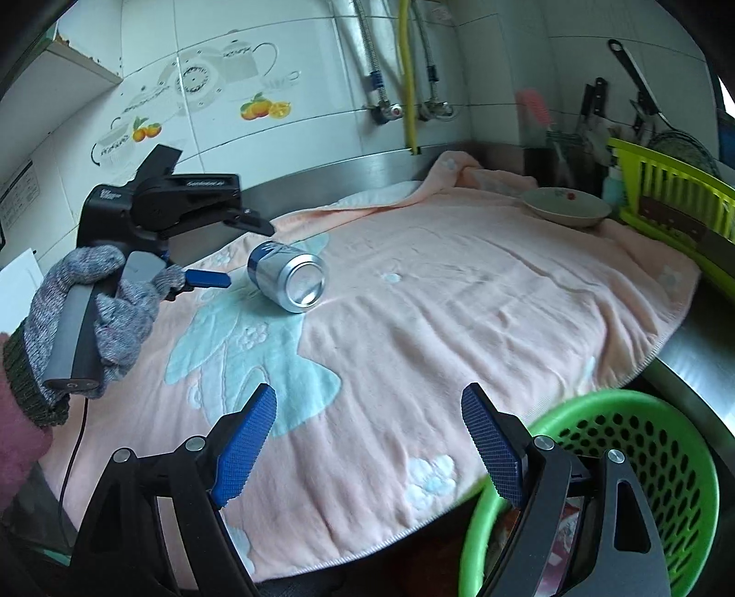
Where in the image can you see the peach towel?
<460, 299>
